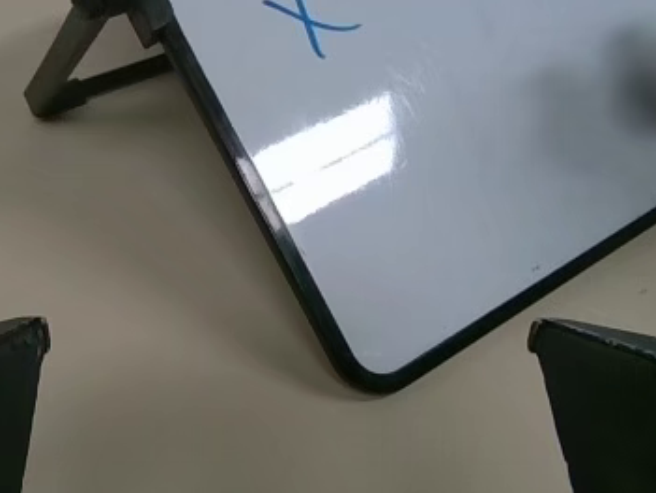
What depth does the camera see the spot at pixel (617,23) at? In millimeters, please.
264
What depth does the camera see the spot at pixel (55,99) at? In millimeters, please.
249
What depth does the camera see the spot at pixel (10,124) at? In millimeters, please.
249
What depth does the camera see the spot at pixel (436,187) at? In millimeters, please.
217
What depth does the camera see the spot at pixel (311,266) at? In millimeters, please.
194
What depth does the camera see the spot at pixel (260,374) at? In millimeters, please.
203
